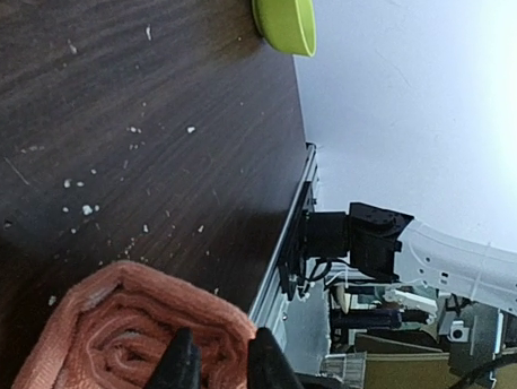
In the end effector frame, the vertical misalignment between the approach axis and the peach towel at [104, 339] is 0.013m down.
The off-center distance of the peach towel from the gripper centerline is 0.038m to the left.
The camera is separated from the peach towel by 0.106m.
